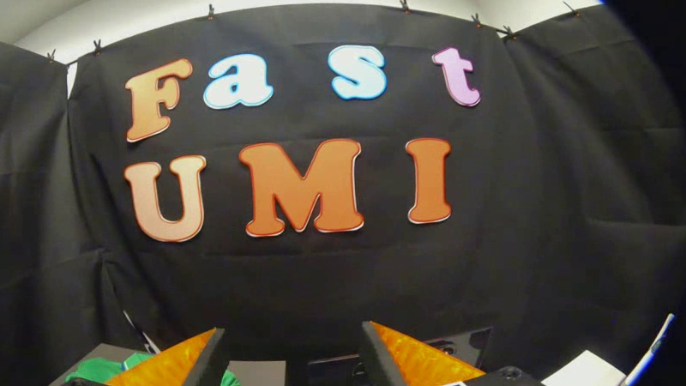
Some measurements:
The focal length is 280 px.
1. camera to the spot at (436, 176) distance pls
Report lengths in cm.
About 94.9 cm.
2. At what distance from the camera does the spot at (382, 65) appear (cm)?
About 95.2 cm.
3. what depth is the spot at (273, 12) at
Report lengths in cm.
About 91.6 cm.
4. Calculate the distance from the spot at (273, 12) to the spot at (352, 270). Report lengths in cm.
About 119.8 cm.
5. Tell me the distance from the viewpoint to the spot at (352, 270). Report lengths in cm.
About 90.0 cm.
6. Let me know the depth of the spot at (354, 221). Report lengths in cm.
About 90.0 cm.
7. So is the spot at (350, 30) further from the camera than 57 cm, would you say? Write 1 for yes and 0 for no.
1
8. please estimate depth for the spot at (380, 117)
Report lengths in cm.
About 93.1 cm.
